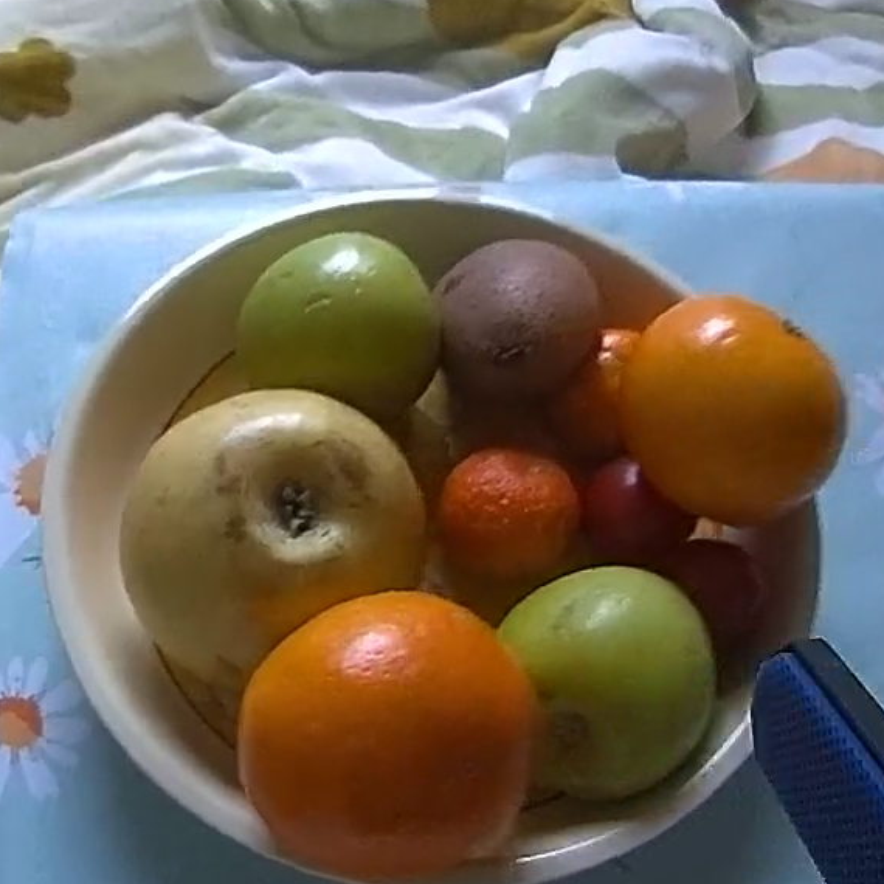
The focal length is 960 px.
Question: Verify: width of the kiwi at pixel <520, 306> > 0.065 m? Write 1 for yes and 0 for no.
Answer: 0

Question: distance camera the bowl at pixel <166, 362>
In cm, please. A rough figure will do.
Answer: About 27 cm.

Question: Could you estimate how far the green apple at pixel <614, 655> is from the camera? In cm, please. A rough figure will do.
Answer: About 19 cm.

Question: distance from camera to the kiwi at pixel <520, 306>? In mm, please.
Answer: About 247 mm.

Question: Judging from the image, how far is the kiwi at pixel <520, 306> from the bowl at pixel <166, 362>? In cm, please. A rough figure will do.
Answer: About 10 cm.

